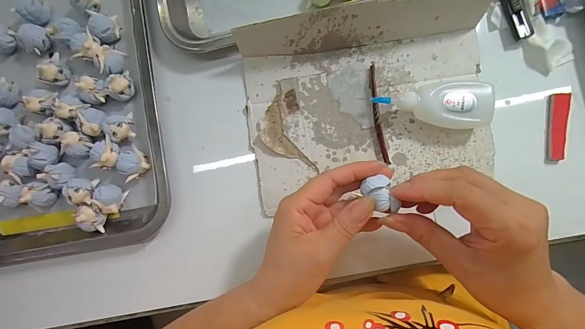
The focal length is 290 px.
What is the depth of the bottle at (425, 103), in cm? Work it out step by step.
Endpoints: (370, 100), (495, 100)
Physical span ≈ 11.8 cm
Span in pixels = 495 - 370 = 125 px
Depth = focal length × physical span / span in pixels = 290 × 11.8 / 125 = 27.4 cm
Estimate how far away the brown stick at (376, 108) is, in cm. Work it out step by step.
Endpoints: (370, 67), (385, 163)
Physical span ≈ 9.7 cm
Span in pixels = √((385 - 370)² + (163 - 67)²) = 97 px
Depth = focal length × physical span / span in pixels = 290 × 9.7 / 97 = 29.0 cm
